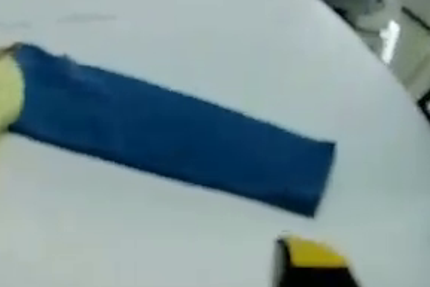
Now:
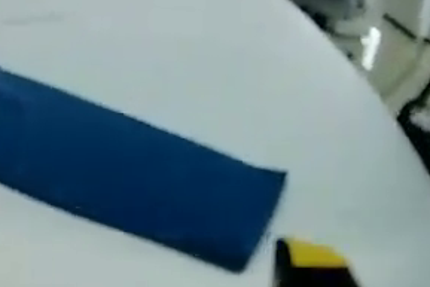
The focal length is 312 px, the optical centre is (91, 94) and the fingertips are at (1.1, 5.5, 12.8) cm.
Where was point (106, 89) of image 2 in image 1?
[176, 78]
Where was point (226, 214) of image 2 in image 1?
[290, 179]
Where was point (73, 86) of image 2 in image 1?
[146, 75]
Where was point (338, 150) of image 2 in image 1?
[371, 128]
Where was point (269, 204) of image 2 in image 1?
[324, 170]
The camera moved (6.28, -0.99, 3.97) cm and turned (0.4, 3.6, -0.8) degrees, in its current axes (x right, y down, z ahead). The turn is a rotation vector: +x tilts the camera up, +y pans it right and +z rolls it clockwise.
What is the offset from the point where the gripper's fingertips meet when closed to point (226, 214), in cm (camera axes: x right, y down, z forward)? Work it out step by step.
In image 1: (290, 179)
Lens distortion: too large to triangulate
Estimated depth ≈ 18.0 cm
Right of the camera ≈ 8.9 cm
Down from the camera ≈ 7.9 cm
From the fingertips = (right, down, depth) - fingertips = (8.9, 7.9, 18.0) - (1.1, 5.5, 12.8) = (7.8, 2.4, 5.2) cm
Between the fingers? no
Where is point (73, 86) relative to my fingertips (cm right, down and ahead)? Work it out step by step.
In image 1: (146, 75)
Lens distortion: small
Corrected for the turn = (146, 75) rotated by (-0.4, -3.6, 0.8) degrees = (126, 78)
Shift in x = 126 - 73 = 53 px
Pixels from centre = 126 - 91 = 35 px
Depth = (focal length · move right - pixels from centre · move ahead) / shift = (312 · 6.28 - 35 · 3.97) / 53 = (1959.36 - 138.95) / 53 = 1820.41 / 53 = 34.3 cm
Right of the camera = (x - centre x) · depth / focal length = (73 - 91) · 34.3 / 312 = -2.0 cm
Down from the camera = (y - centre y) · depth / focal length = (86 - 94) · 34.3 / 312 = -0.9 cm
From the fingertips = (right, down, depth) - fingertips = (-2.0, -0.9, 34.3) - (1.1, 5.5, 12.8) = (-3.1, -6.4, 21.5) cm
Between the fingers? no
